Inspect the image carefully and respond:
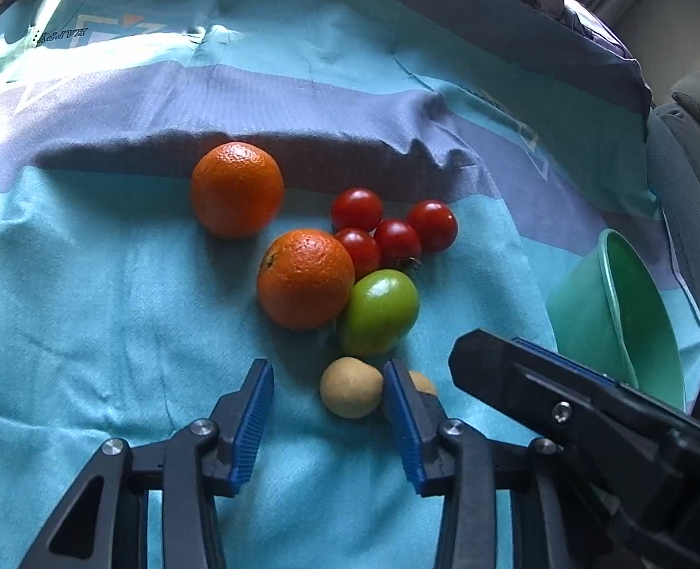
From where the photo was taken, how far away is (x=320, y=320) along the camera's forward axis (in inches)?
4.92

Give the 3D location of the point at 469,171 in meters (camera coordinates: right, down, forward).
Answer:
(0.085, -0.079, 0.199)

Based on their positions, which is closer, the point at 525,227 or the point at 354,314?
the point at 354,314

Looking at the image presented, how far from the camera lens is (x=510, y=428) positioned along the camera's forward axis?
0.148 meters

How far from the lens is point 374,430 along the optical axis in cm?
12.8

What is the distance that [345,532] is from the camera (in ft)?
0.334

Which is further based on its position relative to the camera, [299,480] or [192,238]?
[192,238]

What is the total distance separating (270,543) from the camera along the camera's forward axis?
8.4 centimetres

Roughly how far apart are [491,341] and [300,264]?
7.2cm

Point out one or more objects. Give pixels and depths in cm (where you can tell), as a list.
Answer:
- cloth (77, 288): 10.3 cm
- grey chair (695, 170)
- green tomato (379, 312): 12.8 cm

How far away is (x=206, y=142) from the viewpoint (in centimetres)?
13.4

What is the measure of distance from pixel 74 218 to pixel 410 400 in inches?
6.73

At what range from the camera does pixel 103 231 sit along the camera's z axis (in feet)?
0.387

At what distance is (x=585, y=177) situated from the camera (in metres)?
0.460

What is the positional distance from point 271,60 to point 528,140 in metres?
0.377

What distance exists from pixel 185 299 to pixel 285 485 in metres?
0.089

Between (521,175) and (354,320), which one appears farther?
(521,175)

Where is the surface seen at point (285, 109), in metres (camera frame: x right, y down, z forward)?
(-0.043, -0.120, 0.188)
